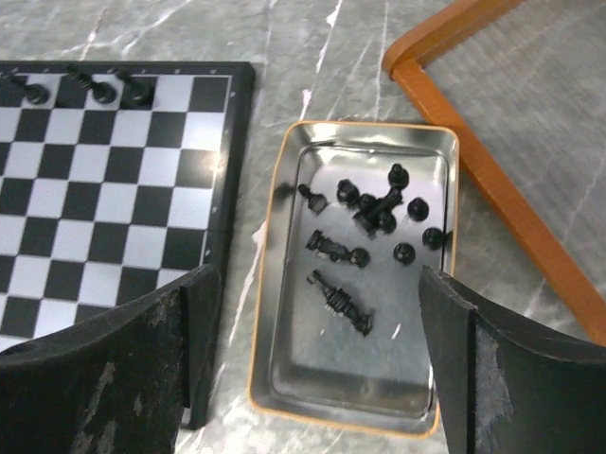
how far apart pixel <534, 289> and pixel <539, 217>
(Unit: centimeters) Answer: 5.2 cm.
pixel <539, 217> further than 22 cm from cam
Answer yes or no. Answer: Yes.
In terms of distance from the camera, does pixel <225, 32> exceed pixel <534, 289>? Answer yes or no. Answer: Yes.
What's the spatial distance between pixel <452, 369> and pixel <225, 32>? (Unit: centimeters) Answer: 35.3 cm.
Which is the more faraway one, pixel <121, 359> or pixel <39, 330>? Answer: Pixel <39, 330>.
